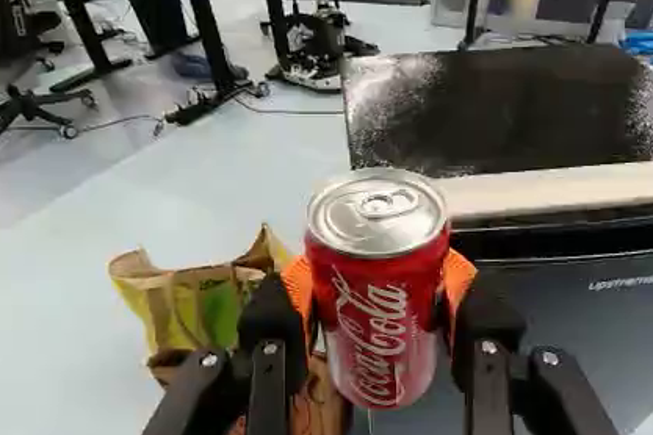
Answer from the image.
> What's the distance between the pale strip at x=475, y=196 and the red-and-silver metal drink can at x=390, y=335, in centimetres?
20.4 cm.
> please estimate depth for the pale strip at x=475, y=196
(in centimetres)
33.3 cm.
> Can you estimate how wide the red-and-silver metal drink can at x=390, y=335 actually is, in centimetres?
4.9 cm.
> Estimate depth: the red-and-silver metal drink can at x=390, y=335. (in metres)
0.155 m.
